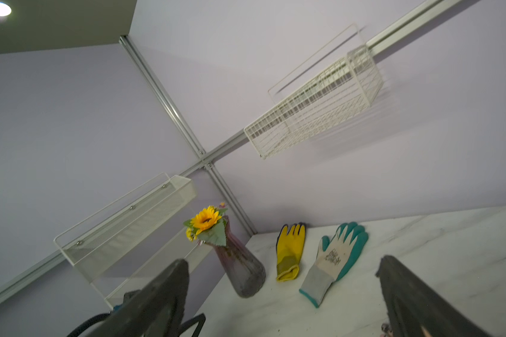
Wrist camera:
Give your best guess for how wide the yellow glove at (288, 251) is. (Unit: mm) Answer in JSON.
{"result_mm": 82}
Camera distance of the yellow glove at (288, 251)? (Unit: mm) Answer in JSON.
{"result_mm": 622}
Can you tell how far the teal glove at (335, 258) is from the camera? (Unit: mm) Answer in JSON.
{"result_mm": 510}
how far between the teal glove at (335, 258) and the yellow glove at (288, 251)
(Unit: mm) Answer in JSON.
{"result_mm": 165}
